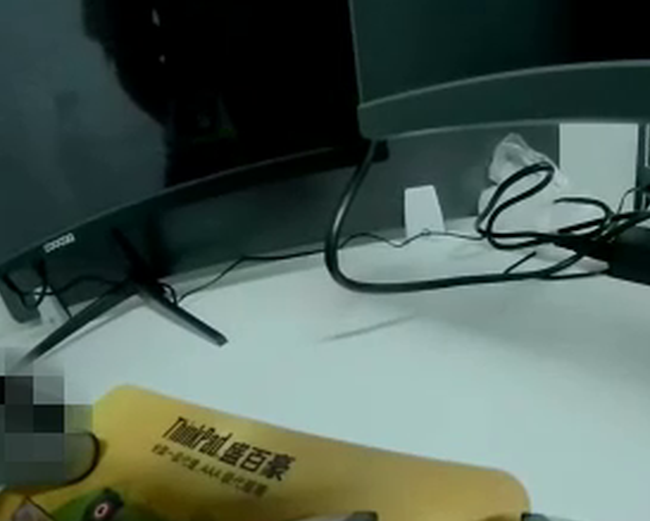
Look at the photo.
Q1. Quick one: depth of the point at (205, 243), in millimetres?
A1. 427mm.

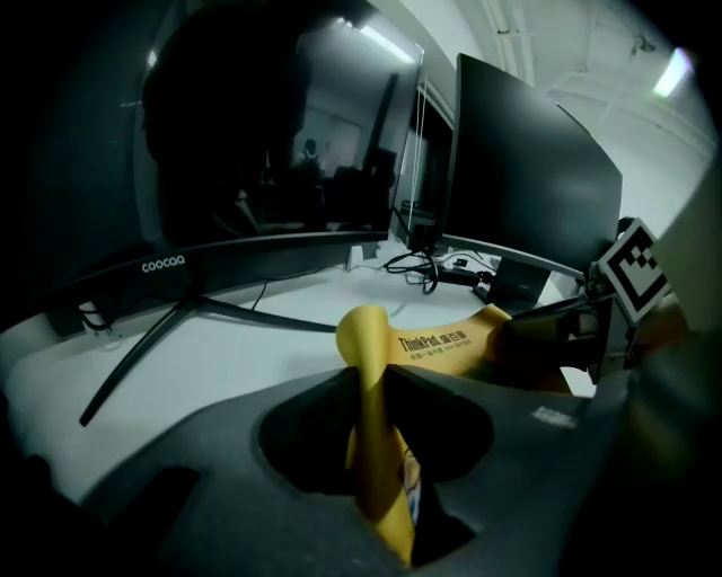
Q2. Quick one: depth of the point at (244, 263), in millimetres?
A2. 234mm.

